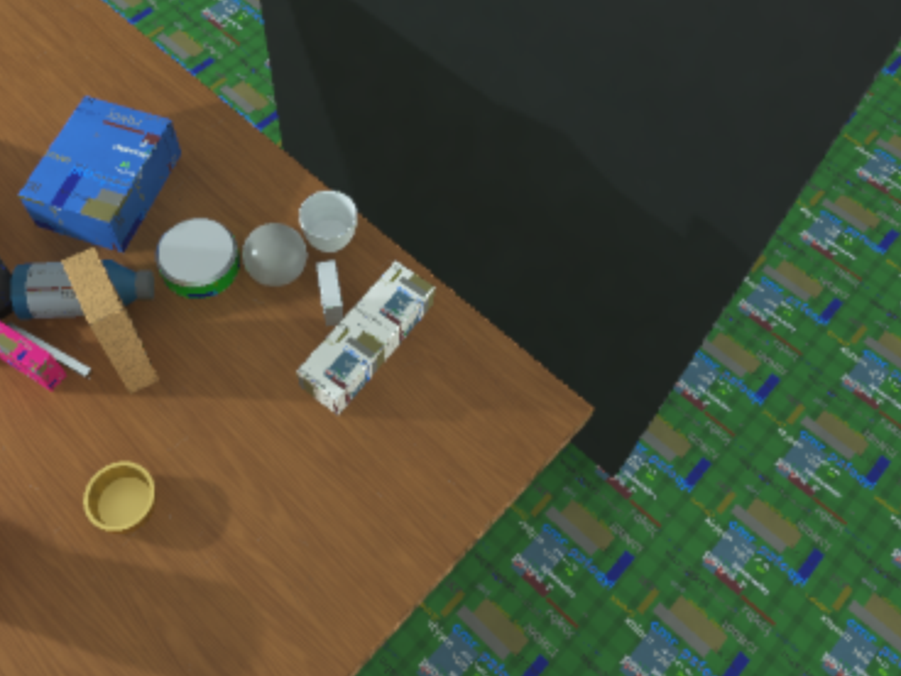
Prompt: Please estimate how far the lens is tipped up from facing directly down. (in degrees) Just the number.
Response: 27

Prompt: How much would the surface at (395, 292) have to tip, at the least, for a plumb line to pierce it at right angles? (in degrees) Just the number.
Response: 0

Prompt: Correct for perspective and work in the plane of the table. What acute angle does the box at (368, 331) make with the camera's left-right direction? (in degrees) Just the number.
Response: 54

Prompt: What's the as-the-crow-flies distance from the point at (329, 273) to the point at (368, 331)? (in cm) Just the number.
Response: 7.7

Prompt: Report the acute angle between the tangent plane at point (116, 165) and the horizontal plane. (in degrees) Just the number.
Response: 0

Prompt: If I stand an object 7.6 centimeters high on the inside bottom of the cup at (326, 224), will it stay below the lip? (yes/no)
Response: no

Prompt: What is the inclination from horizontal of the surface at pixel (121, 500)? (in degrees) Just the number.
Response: 0

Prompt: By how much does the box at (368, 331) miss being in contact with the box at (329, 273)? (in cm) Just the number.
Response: 1.0

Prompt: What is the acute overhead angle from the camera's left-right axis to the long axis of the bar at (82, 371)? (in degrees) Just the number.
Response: 28

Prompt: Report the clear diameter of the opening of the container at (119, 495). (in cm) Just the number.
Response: 5.6

